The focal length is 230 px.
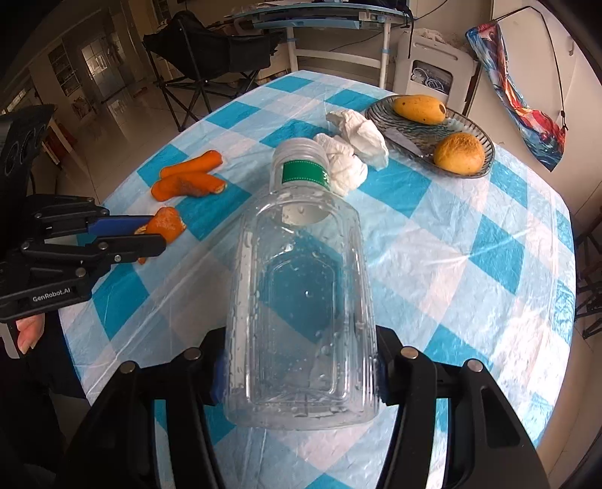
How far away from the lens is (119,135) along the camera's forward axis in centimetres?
138.5

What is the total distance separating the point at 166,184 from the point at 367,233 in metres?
0.176

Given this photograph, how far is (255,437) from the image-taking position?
0.314ft

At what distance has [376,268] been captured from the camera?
0.141 m

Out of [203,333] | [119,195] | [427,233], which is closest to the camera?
[203,333]

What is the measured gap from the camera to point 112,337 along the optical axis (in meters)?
0.126

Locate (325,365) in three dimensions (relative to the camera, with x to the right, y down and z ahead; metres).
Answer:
(0.009, 0.039, 0.073)

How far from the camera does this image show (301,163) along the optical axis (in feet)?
0.413

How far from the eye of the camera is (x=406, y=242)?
0.148 metres

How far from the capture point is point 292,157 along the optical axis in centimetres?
12.7

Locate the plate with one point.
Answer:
[478,135]

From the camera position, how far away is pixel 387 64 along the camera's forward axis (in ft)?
2.593

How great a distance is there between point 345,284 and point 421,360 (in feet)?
0.138

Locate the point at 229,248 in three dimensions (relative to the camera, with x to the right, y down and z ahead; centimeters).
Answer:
(-5.0, -0.2, 15.7)

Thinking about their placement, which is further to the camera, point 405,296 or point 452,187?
point 452,187

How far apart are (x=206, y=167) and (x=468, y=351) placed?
24.5 centimetres

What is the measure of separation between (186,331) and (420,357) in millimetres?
132

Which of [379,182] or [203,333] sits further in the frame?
[379,182]
